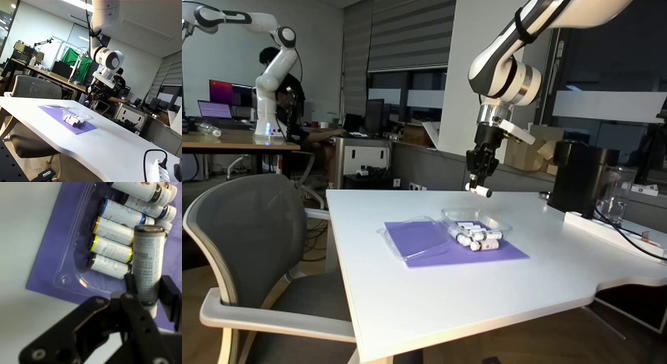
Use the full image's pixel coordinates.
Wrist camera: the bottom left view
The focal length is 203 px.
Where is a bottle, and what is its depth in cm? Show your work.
Pixel: (148, 253)
Edge pixels: (132, 265), (162, 268)
Apparent span = sqrt((162 - 132)^2 + (268 - 265)^2) = 30 px
Physical span: about 2.3 cm
Distance from the camera = focal length * physical span / apparent span = 203 * 2.3 / 30 = 15.6 cm
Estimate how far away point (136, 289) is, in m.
0.147
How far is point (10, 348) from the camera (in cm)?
31.9
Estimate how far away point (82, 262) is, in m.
0.296
